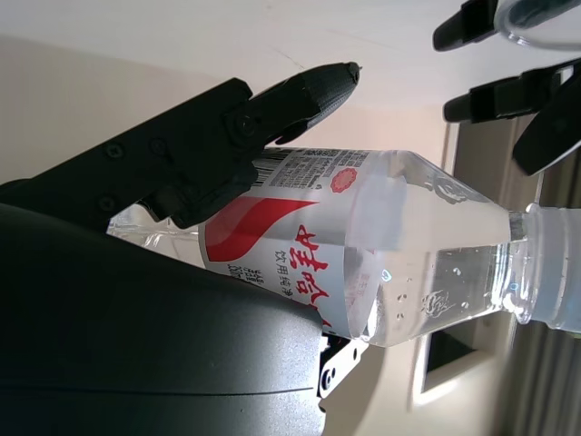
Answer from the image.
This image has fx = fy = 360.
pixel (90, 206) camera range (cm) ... 7
